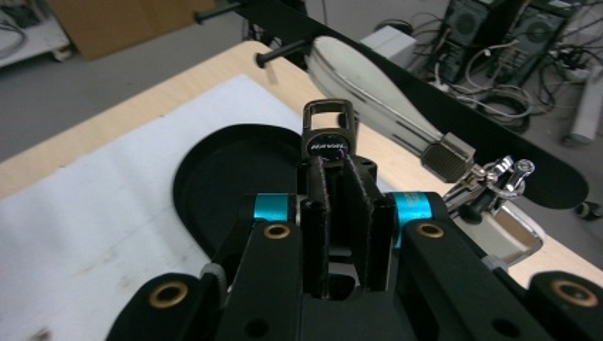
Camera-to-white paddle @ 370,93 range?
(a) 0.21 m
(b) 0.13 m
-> (b) 0.13 m
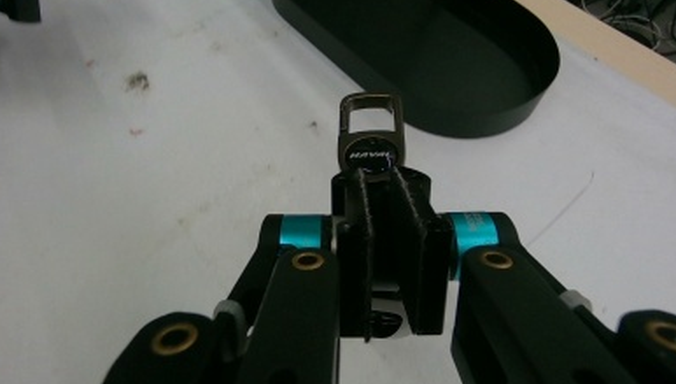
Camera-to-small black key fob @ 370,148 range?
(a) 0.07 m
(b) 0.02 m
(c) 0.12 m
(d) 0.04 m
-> (c) 0.12 m
